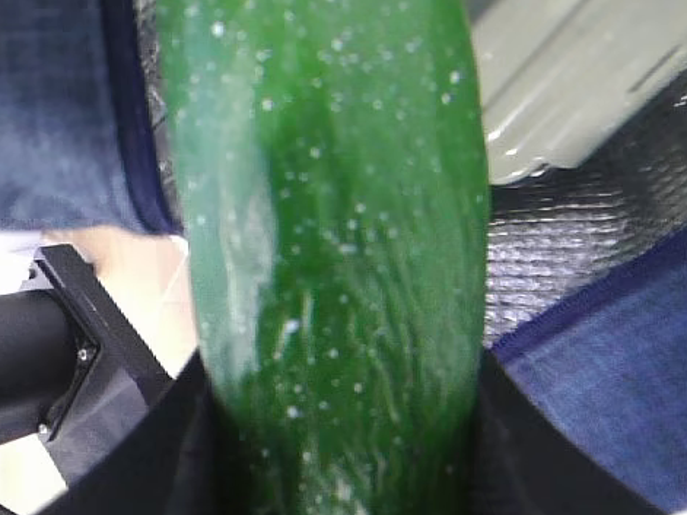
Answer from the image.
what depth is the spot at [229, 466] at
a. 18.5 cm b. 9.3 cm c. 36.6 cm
b
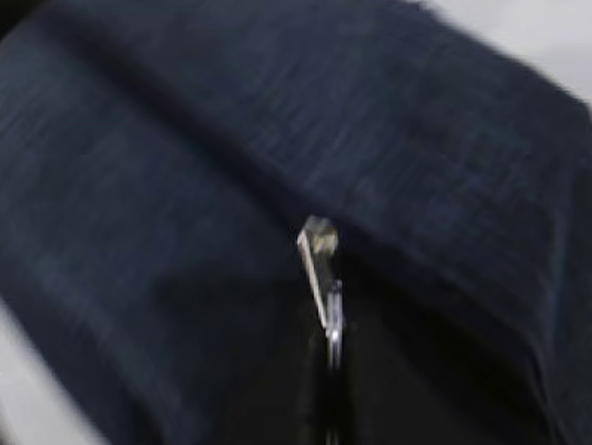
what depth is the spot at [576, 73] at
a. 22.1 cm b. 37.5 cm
b
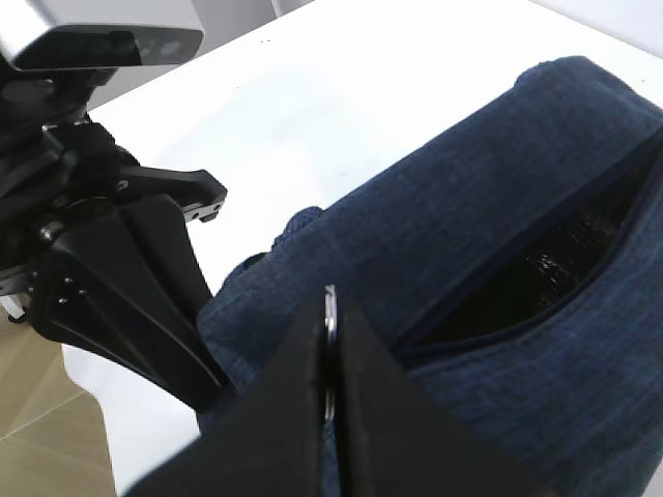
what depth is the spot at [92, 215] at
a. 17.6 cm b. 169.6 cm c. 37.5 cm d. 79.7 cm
a
